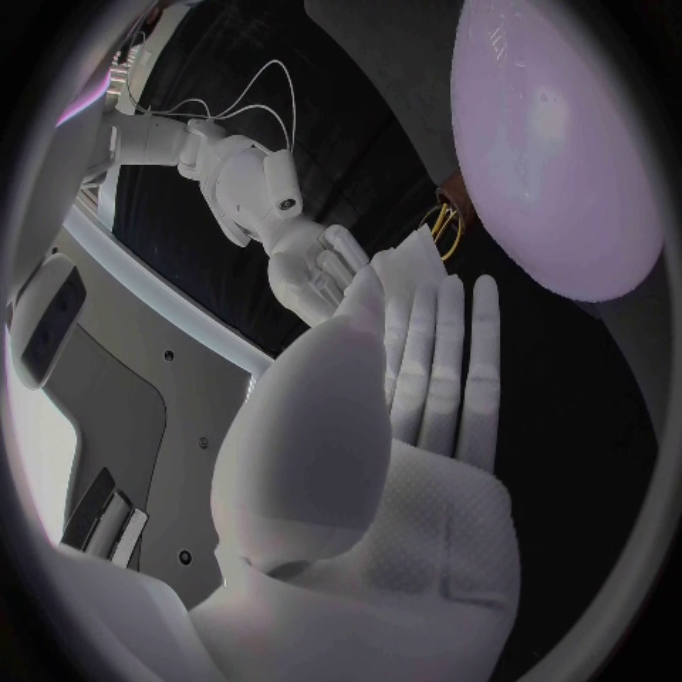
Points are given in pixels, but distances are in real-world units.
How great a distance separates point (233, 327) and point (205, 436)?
803 millimetres

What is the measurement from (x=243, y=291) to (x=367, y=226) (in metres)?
0.962

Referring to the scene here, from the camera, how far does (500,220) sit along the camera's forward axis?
89 mm

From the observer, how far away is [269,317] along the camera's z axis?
148.9 cm

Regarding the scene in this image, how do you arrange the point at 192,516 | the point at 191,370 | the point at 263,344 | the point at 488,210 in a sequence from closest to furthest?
1. the point at 488,210
2. the point at 192,516
3. the point at 191,370
4. the point at 263,344

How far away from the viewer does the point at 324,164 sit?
2.778ft

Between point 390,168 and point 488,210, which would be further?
point 390,168

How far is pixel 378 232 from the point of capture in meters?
1.094

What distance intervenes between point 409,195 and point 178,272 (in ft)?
5.640

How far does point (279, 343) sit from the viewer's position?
1680mm

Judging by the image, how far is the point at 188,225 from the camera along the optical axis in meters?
0.952

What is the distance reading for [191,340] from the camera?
1.249 m

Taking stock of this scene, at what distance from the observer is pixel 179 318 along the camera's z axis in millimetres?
1218

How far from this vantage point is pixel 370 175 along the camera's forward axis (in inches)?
34.68

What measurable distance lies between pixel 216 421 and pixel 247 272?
89.9 centimetres

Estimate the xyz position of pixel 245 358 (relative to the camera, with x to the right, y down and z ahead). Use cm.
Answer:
(-85.7, 12.4, 157.3)

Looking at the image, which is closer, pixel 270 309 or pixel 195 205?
pixel 195 205

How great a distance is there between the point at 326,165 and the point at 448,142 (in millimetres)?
753

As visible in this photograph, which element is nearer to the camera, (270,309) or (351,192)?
(351,192)

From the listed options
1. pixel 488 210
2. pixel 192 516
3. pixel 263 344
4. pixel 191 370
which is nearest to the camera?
pixel 488 210

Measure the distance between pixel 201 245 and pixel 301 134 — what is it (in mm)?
881

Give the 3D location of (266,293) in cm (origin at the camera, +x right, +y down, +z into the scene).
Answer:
(-55.7, -28.1, 133.4)

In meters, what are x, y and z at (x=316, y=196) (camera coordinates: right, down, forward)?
(-0.147, -0.649, 0.962)
